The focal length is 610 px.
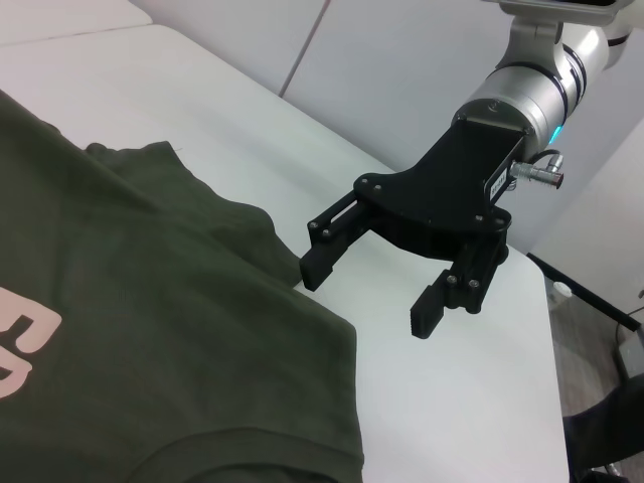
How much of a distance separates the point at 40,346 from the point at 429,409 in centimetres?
25.9

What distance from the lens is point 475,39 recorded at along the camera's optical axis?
0.708 m

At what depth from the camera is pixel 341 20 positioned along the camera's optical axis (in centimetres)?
74.5

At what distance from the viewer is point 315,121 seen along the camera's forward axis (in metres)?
0.797

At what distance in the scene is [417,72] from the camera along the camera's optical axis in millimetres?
742

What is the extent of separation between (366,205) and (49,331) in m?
0.182

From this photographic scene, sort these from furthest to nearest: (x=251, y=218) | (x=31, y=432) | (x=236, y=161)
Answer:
(x=236, y=161) → (x=251, y=218) → (x=31, y=432)

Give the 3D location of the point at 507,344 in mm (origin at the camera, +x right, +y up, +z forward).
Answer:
(177, -91, 568)

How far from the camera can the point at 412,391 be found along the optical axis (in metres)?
0.442

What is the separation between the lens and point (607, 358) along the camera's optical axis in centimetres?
206.9

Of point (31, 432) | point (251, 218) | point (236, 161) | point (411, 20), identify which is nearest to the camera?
point (31, 432)

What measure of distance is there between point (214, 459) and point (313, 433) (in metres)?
0.069

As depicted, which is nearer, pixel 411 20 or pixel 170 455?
pixel 170 455

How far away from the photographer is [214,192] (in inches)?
20.26

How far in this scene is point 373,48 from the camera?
0.746 m

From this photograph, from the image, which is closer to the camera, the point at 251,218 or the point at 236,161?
the point at 251,218

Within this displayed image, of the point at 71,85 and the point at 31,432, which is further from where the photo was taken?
the point at 71,85

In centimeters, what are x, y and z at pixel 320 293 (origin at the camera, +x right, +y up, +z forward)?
(0.4, -3.8, 48.4)

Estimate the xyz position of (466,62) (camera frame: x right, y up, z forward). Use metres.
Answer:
(0.176, 0.214, 0.720)

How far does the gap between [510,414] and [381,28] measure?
47.1 cm

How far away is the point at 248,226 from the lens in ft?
1.626

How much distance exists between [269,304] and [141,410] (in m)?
0.132

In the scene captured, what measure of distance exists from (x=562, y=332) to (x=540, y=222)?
4.695 feet
